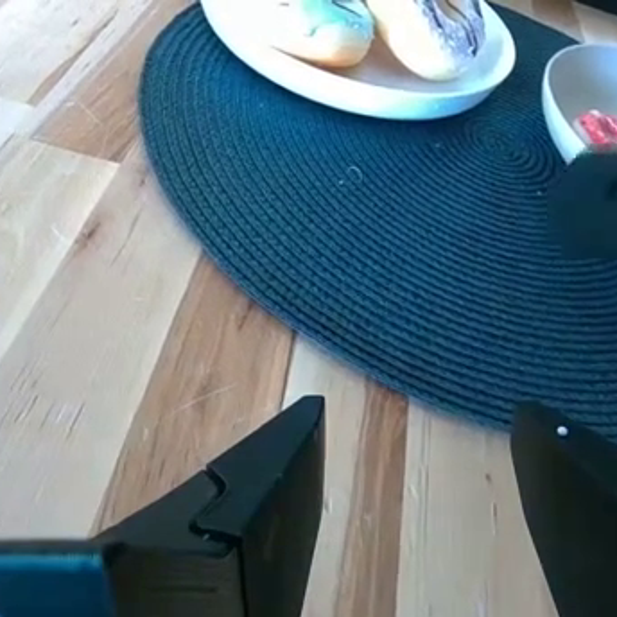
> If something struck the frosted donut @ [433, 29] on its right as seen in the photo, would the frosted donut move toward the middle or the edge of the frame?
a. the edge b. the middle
b. the middle
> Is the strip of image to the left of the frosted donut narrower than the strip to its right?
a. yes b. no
b. no
